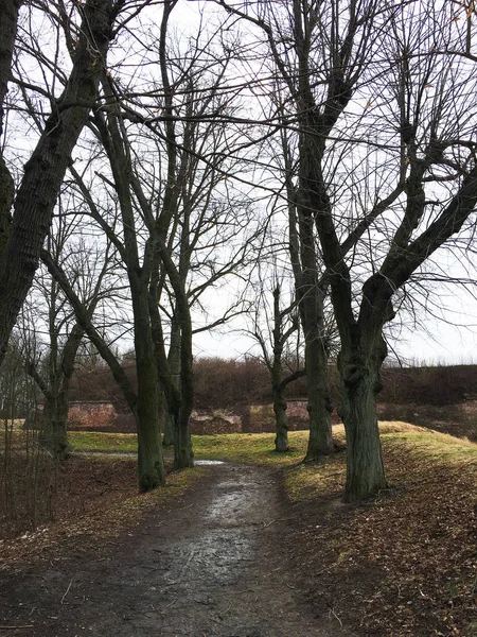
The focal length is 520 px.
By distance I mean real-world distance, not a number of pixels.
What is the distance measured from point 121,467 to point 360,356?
12219mm

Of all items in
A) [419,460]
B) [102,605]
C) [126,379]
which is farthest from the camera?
[126,379]

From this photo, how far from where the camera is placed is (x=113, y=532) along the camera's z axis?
7020 millimetres

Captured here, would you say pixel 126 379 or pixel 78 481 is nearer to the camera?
pixel 126 379

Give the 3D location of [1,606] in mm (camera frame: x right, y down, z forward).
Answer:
(-2022, 2456, 4414)

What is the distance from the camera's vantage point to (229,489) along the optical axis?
11.0 m

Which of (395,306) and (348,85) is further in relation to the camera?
(395,306)

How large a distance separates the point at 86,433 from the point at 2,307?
25610 mm

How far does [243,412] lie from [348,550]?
27322 mm

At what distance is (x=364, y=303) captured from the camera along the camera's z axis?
728 cm

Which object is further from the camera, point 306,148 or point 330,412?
point 330,412

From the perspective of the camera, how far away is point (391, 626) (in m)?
3.71

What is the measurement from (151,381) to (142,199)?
152 inches

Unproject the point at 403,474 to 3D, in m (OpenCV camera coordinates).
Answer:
(2.66, 2.50, 8.34)

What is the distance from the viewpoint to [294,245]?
9555 mm

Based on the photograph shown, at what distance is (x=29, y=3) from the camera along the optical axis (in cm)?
457

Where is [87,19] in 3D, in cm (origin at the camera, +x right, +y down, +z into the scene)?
(-123, -242, 420)

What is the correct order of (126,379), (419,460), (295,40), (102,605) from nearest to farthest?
(102,605), (295,40), (419,460), (126,379)

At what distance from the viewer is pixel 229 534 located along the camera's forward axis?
23.5 ft

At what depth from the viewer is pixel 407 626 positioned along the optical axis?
3.64 meters

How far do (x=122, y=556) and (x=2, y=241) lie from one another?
153 inches

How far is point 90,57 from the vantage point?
4.57 metres

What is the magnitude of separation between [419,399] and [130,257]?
25.7 m
